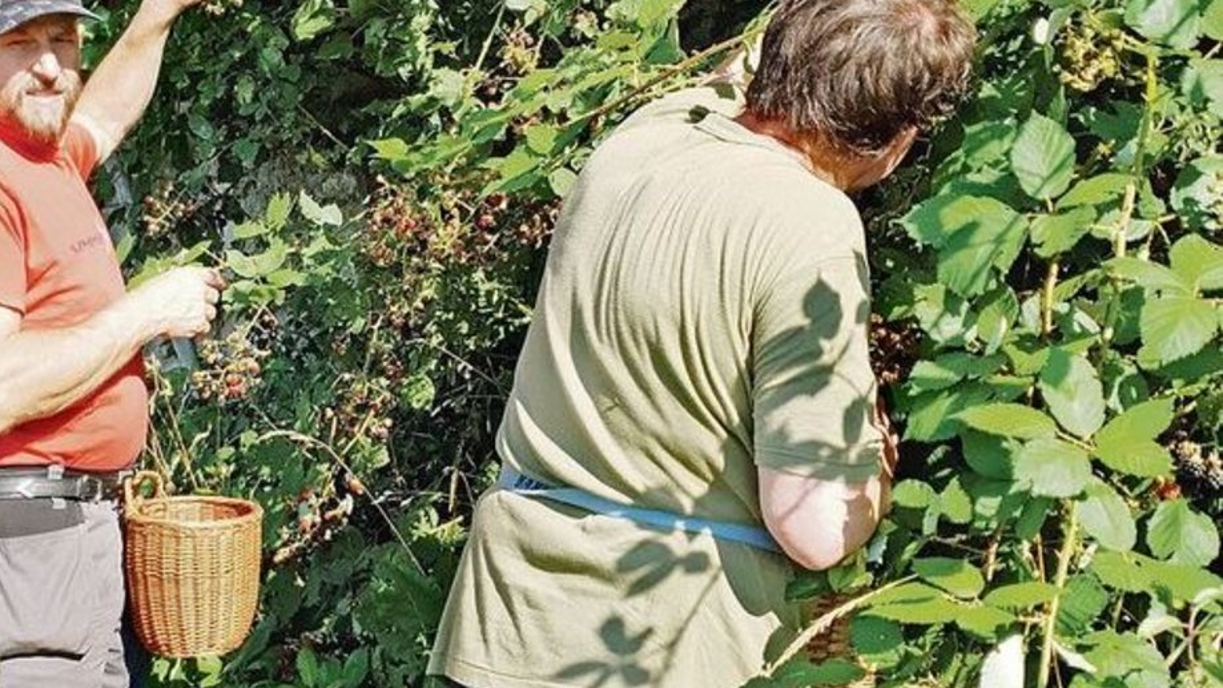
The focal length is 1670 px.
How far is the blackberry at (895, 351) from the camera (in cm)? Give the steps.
Endpoints: (883, 316), (884, 387)
Actual size ~ 9.6 cm
Apparent size = sqrt((884 - 883)**2 + (387 - 316)**2) = 71 px
Depth = focal length * actual size / apparent size = 1670 * 9.6 / 71 = 225.8 cm
